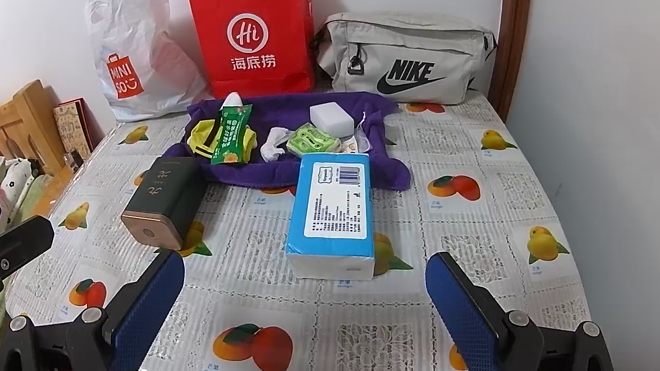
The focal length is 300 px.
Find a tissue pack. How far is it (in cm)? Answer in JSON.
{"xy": [330, 207], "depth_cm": 32.6}
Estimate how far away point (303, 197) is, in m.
0.343
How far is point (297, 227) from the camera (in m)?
0.313
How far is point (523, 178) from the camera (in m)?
0.404
